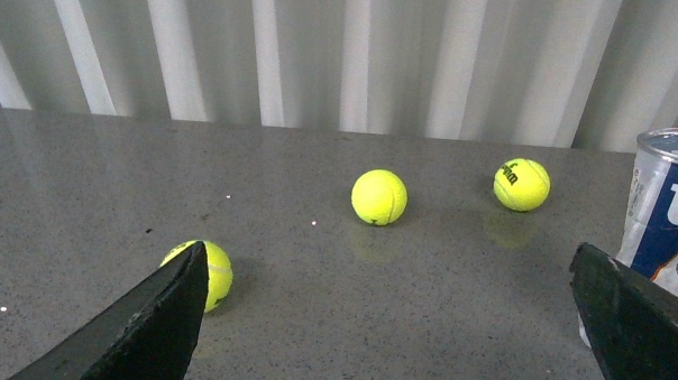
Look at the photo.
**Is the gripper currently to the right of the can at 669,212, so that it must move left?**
No

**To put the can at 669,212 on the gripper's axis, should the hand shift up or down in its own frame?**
Down

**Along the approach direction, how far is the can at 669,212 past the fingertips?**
~183 mm

